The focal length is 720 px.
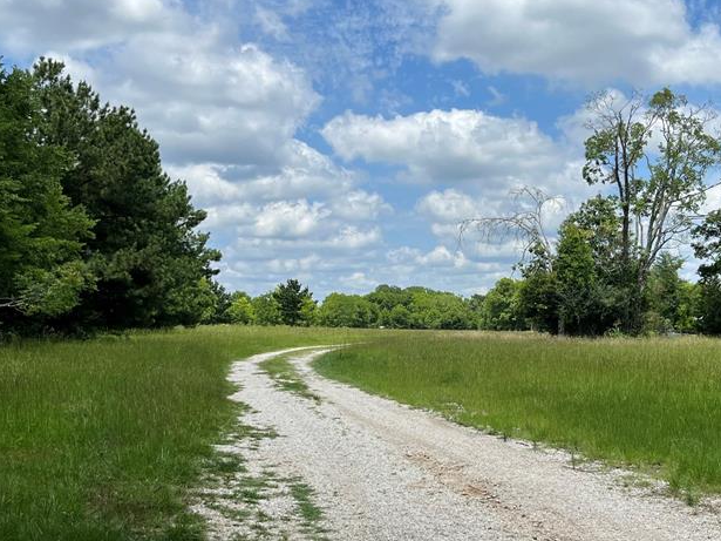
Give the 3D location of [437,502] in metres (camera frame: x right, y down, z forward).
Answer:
(0.82, 2.46, 7.44)

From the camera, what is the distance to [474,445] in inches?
424

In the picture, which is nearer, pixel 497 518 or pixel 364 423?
pixel 497 518

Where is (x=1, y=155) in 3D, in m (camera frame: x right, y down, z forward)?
(-11.10, -3.52, 23.87)

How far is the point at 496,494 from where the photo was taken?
304 inches

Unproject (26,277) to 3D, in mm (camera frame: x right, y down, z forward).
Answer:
(-10457, 279, 23806)

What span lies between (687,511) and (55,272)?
23450 mm

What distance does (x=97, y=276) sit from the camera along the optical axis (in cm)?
3221

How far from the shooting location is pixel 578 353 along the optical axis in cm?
2176

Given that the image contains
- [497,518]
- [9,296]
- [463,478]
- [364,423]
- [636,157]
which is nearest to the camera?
[497,518]

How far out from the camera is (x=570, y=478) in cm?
848

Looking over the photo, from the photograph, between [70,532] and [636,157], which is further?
[636,157]

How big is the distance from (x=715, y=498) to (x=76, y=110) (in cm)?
3575

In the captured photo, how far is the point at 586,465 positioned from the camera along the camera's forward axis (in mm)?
9279

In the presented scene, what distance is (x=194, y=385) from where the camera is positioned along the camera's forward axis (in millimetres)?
16209

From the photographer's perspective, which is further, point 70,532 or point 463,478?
point 463,478

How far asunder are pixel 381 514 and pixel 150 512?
217cm

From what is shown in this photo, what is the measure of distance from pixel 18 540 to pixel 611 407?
10201 millimetres

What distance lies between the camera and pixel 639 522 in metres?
6.57

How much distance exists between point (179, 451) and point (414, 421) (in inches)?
196

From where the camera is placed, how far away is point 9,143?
25.7 meters

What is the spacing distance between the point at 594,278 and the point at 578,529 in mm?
37155

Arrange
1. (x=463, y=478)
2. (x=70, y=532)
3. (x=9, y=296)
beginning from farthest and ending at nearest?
(x=9, y=296), (x=463, y=478), (x=70, y=532)
